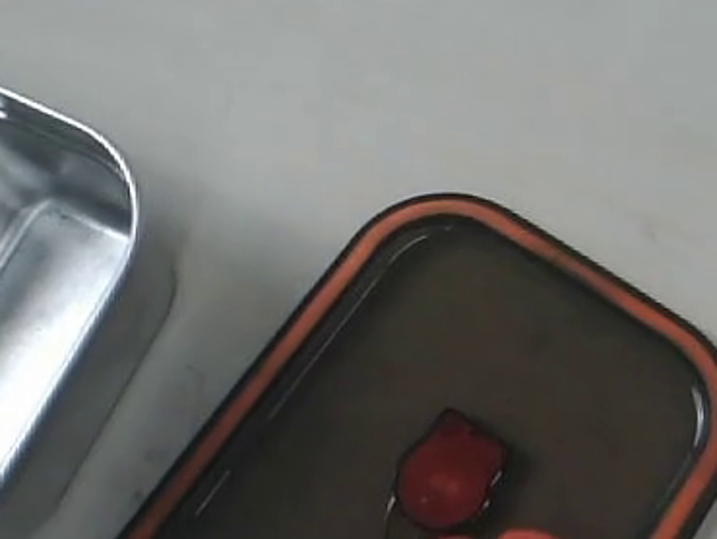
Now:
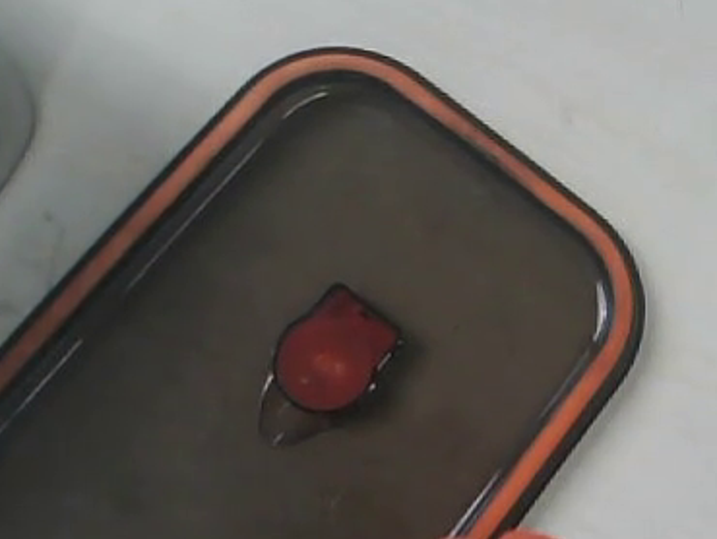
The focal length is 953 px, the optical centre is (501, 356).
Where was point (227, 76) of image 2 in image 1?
[339, 229]
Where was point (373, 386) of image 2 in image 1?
[487, 503]
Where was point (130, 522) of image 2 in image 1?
out of view
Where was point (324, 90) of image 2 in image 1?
[424, 233]
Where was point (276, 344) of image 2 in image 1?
[396, 468]
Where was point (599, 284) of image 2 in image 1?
[695, 389]
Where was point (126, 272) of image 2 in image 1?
[260, 412]
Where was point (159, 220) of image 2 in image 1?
[286, 363]
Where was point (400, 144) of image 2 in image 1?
[496, 274]
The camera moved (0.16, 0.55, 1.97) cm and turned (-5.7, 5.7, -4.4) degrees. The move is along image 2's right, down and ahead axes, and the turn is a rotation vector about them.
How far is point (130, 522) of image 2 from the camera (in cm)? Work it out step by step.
Same point in image 1: out of view, so can't triangulate
Depth ≈ 29.3 cm
